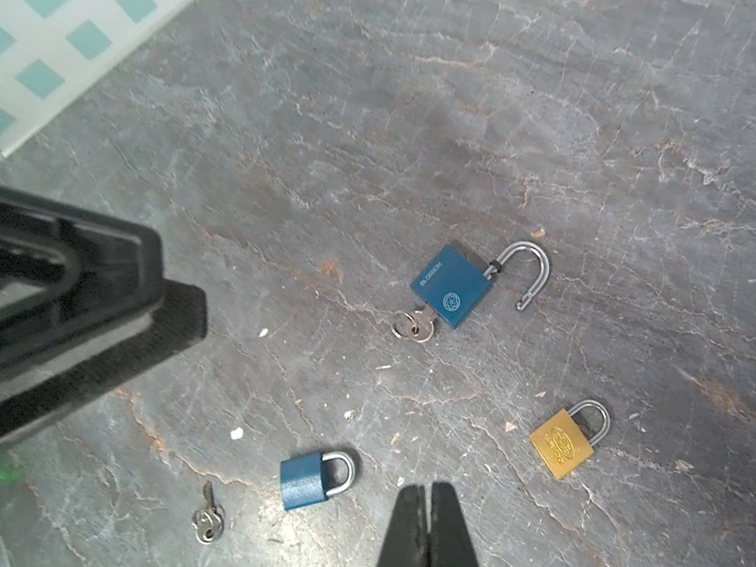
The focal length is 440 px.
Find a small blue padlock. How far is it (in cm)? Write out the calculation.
Location: (303, 478)
Edge pixels: (281, 486), (355, 467)
Size in the image = √((355 - 281)² + (486 - 467)²) = 76 px
Physical size ≈ 4.2 cm
Depth = focal length × physical size / size in the image = 440 × 4.2 / 76 = 24.3 cm
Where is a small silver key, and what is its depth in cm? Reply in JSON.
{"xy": [207, 519], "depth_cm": 25.7}
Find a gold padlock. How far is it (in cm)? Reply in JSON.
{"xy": [562, 446], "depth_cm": 22.8}
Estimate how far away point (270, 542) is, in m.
0.25
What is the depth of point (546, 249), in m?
0.28
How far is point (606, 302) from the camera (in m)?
0.26
